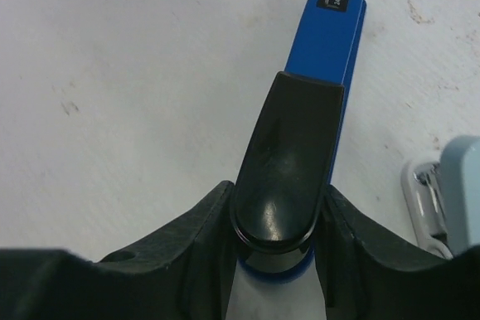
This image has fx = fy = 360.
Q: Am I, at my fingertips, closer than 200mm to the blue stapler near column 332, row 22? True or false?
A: true
